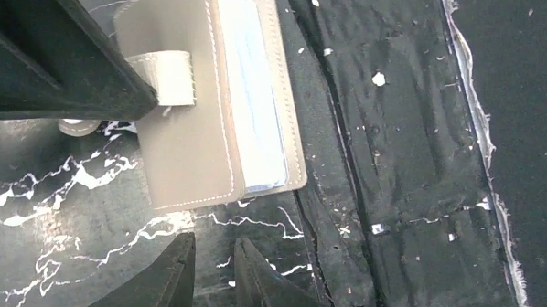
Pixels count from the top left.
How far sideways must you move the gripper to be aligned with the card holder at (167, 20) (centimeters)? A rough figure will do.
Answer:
2 cm to the left
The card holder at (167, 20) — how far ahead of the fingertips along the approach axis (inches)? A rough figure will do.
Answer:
About 3 in
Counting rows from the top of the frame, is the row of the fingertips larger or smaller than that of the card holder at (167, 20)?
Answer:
Larger
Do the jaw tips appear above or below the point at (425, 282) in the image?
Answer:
Above
